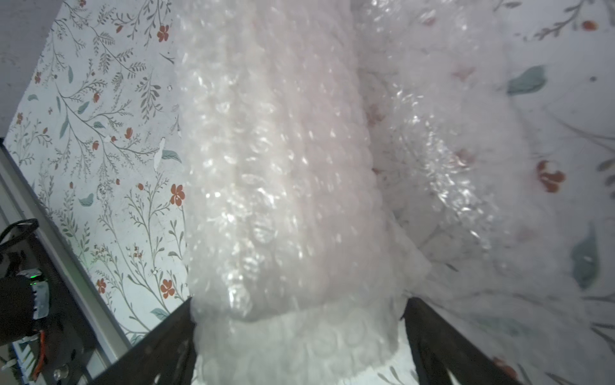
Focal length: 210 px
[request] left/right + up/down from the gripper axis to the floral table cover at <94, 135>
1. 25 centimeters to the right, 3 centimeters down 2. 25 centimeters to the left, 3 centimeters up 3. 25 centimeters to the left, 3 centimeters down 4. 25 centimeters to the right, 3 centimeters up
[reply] 2
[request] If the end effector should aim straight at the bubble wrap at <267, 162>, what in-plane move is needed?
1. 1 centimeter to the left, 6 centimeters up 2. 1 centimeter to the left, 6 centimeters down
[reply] 1
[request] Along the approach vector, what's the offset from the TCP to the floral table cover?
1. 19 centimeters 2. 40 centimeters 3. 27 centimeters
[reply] 1
